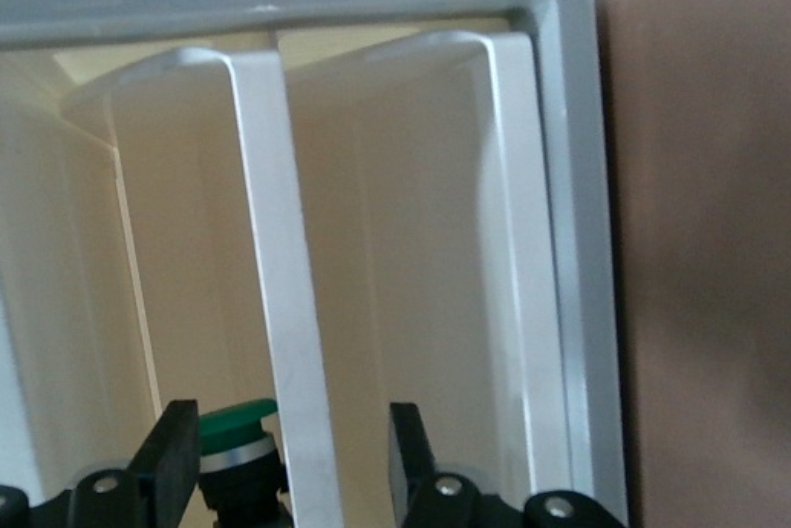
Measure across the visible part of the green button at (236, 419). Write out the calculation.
Real size ≈ 1.4 cm
Endpoints: (232, 405), (243, 444)
Size in pixels = √((243 - 232)² + (444 - 405)²) = 41 px
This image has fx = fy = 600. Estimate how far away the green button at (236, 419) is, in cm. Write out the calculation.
Distance from the camera = focal length × real size / size in pixels = 600 × 1.4 / 41 = 20.5 cm
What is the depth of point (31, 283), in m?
0.149
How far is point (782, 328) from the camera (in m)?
0.118
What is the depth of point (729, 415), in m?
0.133
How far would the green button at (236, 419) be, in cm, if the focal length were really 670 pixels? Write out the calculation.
Distance from the camera = focal length × real size / size in pixels = 670 × 1.4 / 41 = 22.9 cm
